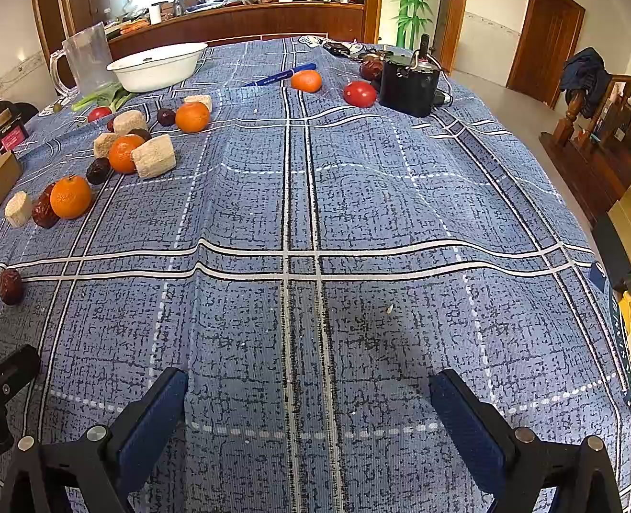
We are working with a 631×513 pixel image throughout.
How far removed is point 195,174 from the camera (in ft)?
0.64

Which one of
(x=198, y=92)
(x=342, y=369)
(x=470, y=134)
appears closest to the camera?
(x=342, y=369)

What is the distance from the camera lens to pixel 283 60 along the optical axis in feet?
1.24

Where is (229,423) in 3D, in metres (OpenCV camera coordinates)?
(-0.033, 0.063, 0.095)

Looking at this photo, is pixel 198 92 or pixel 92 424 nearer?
pixel 92 424

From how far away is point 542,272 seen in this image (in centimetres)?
13.3

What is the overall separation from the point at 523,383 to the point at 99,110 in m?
0.46

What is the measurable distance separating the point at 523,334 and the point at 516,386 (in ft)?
0.08

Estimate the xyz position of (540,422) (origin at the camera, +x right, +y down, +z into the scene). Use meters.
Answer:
(0.100, 0.068, 0.084)

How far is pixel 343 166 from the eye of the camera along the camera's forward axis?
189 millimetres

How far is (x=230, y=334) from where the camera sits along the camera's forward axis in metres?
0.12

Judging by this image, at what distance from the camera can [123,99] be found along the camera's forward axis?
31.2 centimetres

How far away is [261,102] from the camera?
266 mm

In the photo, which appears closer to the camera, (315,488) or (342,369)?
(315,488)

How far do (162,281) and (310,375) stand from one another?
0.09 metres

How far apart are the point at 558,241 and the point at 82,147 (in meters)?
0.45

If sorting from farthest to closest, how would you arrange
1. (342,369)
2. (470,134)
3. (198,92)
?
1. (198,92)
2. (470,134)
3. (342,369)

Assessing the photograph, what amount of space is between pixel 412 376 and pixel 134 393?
0.12m

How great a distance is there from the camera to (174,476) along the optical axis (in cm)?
7.8

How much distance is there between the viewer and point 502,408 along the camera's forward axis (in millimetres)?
94

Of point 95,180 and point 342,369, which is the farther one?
point 95,180

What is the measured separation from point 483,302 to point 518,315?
2.0 cm

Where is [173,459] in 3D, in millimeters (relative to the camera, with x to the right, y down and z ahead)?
(-55, 76, 83)
